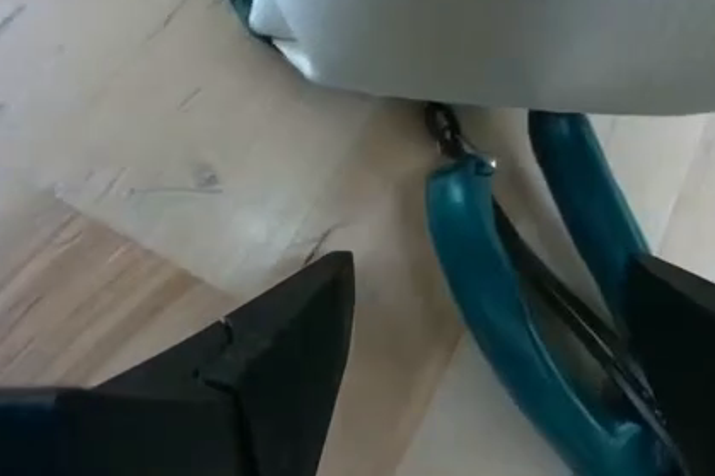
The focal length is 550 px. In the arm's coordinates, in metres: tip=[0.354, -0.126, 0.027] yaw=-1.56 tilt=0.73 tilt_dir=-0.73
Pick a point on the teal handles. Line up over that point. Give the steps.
Teal handles: at (478, 277)
Spot straight below the gripper: (486, 275)
Offset right in the picture ≈ -0.002 m
Offset up in the picture ≈ 0.000 m
Picture right, in the arm's axes = (cos(yaw), sin(yaw)) = (cos(-1.56), sin(-1.56)) = (0.011, -1.000)
Picture up, in the arm's axes = (-sin(yaw), cos(yaw)) = (1.000, 0.011)
Move = offset right * picture right + offset up * picture up = -0.002 * (0.011, -1.000) + 0.000 * (1.000, 0.011) = (0.000, 0.002) m
New position = tip + move = (0.354, -0.126) + (0.000, 0.002) = (0.354, -0.124) m
Length of the move = sqrt(0.000^2 + 0.002^2) = 0.002 m
Lined up to begin with (within 0.02 m)? 0.002 < 0.02, so yes
